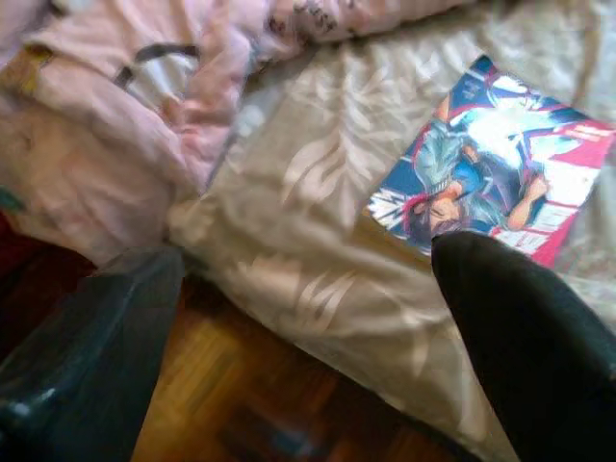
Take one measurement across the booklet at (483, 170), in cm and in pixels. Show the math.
True span ≈ 13.2 cm
Opposite edges: (419, 135), (573, 220)
Span in the image = √((573 - 419)² + (220 - 135)²) = 176 px
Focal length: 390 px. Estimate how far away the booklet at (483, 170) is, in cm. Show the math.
Depth = focal length × true span / span in the image = 390 × 13.2 / 176 = 29.2 cm
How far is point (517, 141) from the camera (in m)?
0.310
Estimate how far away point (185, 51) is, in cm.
30.4
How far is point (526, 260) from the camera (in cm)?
7.6
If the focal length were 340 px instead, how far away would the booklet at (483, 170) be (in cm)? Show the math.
Depth = focal length × true span / span in the image = 340 × 13.2 / 176 = 25.5 cm
